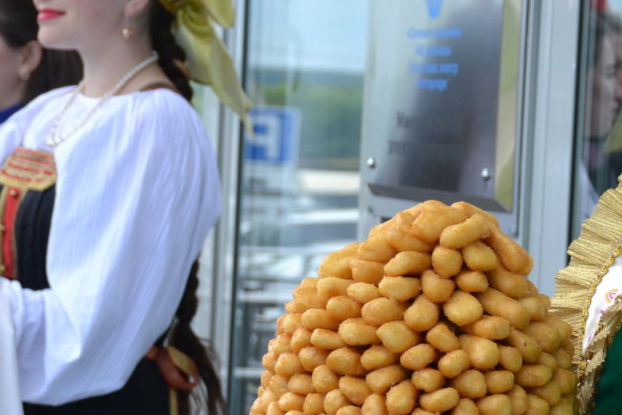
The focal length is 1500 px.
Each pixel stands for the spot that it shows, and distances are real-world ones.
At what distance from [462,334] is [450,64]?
218cm

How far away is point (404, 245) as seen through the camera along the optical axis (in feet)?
4.35

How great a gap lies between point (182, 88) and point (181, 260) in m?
0.46

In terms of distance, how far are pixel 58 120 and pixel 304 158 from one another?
123 centimetres

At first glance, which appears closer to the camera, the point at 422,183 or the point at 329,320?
the point at 329,320

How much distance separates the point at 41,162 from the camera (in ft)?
10.0

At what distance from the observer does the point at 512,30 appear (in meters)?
3.22

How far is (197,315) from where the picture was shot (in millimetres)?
4733

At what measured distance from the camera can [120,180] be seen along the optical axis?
2843mm

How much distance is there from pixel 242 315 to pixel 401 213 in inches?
124

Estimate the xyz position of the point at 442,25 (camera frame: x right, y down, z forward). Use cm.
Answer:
(30, -42, 347)

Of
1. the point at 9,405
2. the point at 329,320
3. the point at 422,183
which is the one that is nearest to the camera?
the point at 329,320

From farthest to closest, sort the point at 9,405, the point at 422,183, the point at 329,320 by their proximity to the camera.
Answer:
the point at 422,183 > the point at 9,405 > the point at 329,320

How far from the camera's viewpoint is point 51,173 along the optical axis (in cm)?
301

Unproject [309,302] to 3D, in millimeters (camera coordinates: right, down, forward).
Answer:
(-1, 85, 1347)

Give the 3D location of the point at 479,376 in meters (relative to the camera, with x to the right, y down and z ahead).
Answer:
(0.14, 0.14, 1.27)

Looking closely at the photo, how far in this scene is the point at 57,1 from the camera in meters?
3.14

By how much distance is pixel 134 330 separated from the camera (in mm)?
2834

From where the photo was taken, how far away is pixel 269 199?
4415 millimetres

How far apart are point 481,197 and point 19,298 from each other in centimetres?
105

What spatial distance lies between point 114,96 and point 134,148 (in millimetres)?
245

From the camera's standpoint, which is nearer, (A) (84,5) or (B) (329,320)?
(B) (329,320)
